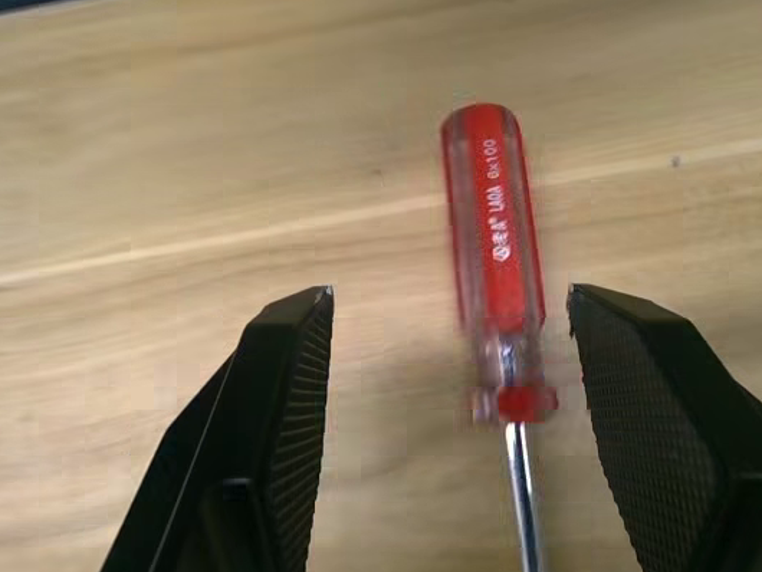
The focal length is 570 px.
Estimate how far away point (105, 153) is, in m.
0.185
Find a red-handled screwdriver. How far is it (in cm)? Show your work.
Position in the image: (498, 266)
Opposite edges: (472, 353), (539, 344)
Size in the image = √((539 − 472)² + (353 − 344)²) = 68 px
Actual size ≈ 1.7 cm
Distance = focal length × actual size / size in the image = 570 × 1.7 / 68 = 14.2 cm
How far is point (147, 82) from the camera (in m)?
0.190
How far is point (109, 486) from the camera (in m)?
0.155
